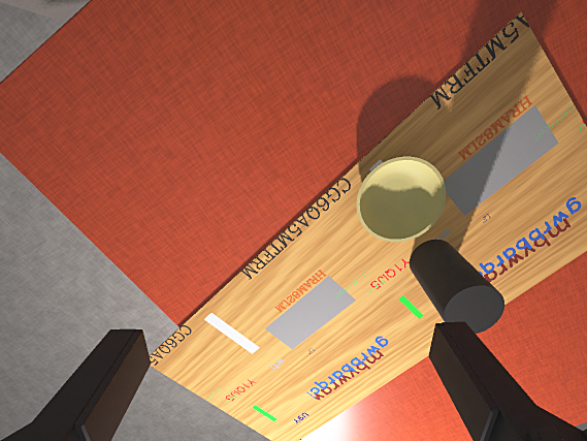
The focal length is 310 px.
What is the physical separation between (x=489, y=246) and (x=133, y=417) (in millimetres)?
1925

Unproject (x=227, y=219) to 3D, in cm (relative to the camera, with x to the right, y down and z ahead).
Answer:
(-6.5, -0.1, 31.4)

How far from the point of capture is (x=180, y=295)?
34.8cm

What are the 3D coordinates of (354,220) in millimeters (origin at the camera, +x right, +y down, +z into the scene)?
(62, 0, 310)

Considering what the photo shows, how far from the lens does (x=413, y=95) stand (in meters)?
0.270

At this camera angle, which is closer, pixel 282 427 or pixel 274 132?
pixel 274 132

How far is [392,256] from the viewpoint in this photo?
32.5 cm

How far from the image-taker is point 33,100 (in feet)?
0.906

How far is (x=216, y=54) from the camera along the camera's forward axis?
261mm

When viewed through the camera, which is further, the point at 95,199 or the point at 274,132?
the point at 95,199

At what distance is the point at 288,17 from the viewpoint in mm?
250

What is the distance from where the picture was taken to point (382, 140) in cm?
28.2

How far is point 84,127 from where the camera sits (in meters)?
0.283

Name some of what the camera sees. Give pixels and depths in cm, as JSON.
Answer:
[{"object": "bowl", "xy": [400, 198], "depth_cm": 29.7}, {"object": "cylinder", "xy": [456, 286], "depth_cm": 24.6}]

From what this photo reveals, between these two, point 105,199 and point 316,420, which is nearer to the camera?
point 105,199

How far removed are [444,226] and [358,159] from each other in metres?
0.114

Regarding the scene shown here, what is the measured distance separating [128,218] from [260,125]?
160 millimetres

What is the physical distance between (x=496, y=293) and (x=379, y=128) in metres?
0.168
